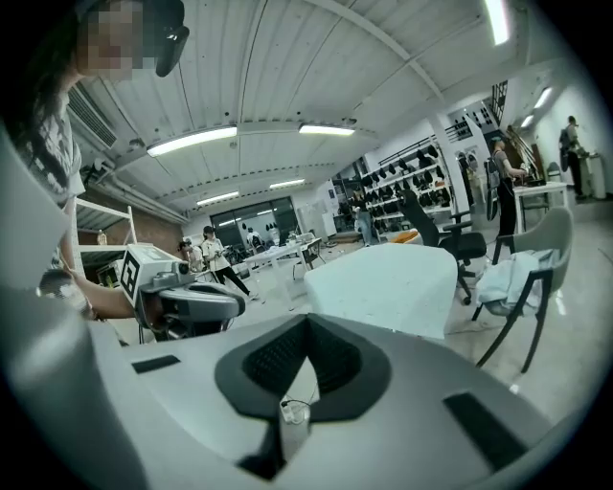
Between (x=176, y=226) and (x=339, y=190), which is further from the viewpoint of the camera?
(x=339, y=190)

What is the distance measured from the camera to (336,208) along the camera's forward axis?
227.70 inches

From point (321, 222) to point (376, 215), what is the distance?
7.719 ft

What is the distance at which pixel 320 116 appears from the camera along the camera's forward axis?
2173 mm

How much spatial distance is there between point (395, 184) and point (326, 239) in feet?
10.90

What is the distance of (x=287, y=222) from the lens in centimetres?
520.8

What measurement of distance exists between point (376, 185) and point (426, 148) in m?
1.46

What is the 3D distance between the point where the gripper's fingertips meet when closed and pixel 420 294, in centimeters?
42.9

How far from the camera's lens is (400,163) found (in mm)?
2523

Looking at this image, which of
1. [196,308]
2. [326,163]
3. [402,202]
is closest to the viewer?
[196,308]

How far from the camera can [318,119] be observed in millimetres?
2251

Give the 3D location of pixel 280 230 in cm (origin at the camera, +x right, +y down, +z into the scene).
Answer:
(-93.8, -45.4, 510.2)

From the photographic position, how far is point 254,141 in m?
2.39

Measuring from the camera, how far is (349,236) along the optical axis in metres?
5.07

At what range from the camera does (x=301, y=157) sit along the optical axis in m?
3.71

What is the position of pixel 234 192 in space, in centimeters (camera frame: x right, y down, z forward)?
(-205.8, -142.9, 374.4)

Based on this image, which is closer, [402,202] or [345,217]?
[402,202]

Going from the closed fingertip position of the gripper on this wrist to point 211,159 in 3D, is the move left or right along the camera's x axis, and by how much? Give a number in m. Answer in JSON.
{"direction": "left", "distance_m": 1.936}

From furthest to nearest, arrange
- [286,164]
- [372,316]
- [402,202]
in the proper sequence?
[286,164] → [402,202] → [372,316]

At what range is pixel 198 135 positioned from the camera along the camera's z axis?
129.7cm

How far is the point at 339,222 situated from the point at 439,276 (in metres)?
5.62

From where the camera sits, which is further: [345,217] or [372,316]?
[345,217]

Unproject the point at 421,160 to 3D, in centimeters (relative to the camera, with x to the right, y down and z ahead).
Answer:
(228.5, -163.4, 215.9)

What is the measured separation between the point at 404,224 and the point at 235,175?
4.58m

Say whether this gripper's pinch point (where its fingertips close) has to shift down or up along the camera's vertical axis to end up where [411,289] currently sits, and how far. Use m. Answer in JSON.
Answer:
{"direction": "down", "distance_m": 0.092}

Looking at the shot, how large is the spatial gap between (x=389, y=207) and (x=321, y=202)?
9.364ft

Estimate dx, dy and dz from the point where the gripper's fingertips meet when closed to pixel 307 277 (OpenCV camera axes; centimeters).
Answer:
(1.6, 13.4, 66.3)
